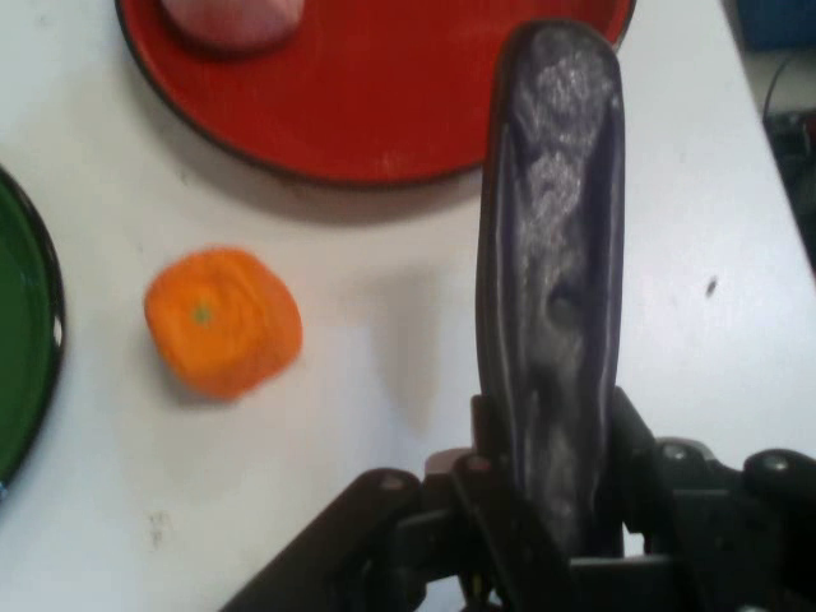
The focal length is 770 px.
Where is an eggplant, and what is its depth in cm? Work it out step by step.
Position in the image: (551, 230)
Endpoints: (478, 285), (622, 290)
Apparent span = √((622 - 478)² + (290 - 285)²) = 144 px
Real span ≈ 3.3 cm
Depth = focal length × real span / apparent span = 770 × 3.3 / 144 = 17.6 cm
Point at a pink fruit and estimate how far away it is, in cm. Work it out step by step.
Position in the image: (231, 26)
Endpoints: (177, 26), (296, 26)
Apparent span = 296 - 177 = 119 px
Real span ≈ 5.5 cm
Depth = focal length × real span / apparent span = 770 × 5.5 / 119 = 35.6 cm
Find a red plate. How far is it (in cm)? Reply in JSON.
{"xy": [372, 96], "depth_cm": 36.9}
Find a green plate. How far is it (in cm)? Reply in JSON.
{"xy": [32, 302], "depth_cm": 33.6}
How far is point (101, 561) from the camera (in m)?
0.33
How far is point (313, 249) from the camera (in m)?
0.35
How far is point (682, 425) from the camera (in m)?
0.33
